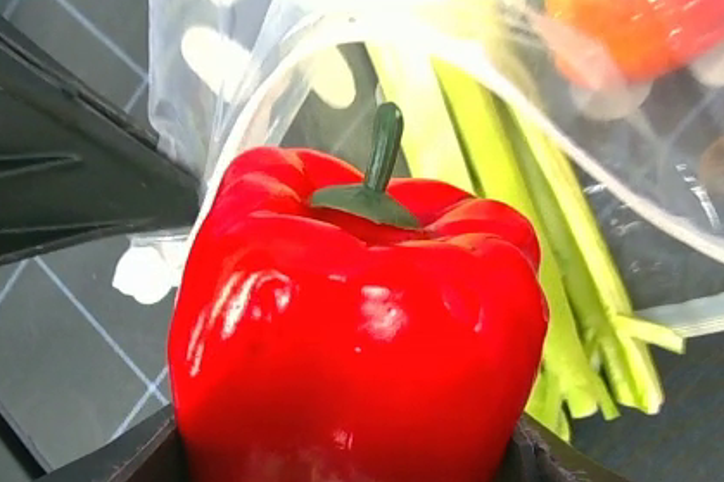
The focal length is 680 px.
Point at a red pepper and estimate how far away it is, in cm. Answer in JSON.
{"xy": [360, 322], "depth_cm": 10.3}
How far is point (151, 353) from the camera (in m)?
0.316
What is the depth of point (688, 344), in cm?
23.4
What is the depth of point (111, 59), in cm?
32.9
